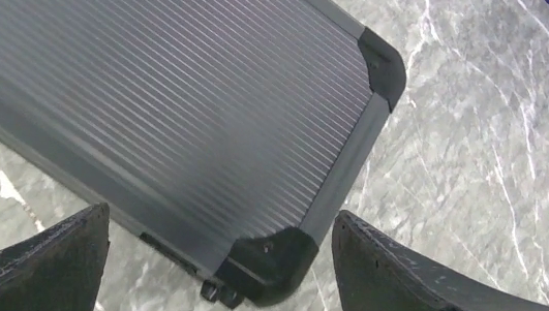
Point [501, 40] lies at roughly 21in from the camera.
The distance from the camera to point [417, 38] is 19in.
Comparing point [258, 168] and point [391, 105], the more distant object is point [391, 105].
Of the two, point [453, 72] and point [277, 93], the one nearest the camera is point [277, 93].
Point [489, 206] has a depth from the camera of 18in.
